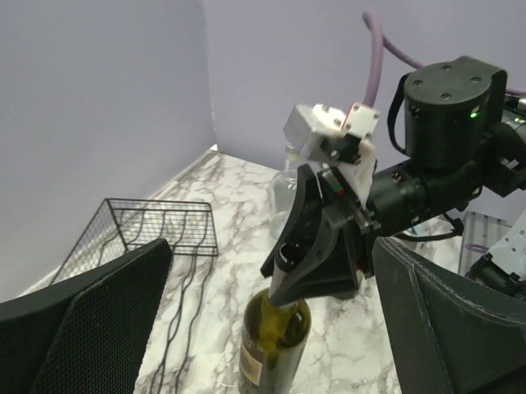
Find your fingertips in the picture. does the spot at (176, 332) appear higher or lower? lower
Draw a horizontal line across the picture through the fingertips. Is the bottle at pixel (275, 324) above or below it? below
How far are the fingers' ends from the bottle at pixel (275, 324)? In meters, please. 0.245 meters
